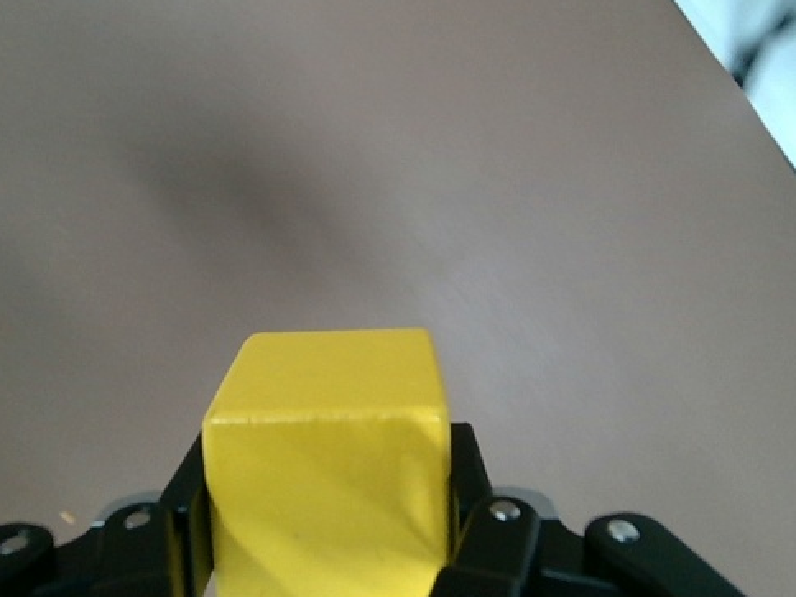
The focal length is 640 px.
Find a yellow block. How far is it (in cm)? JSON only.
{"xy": [326, 425], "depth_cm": 12.4}
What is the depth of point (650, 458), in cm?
38.5
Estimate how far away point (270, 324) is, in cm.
37.9
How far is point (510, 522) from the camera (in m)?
0.111
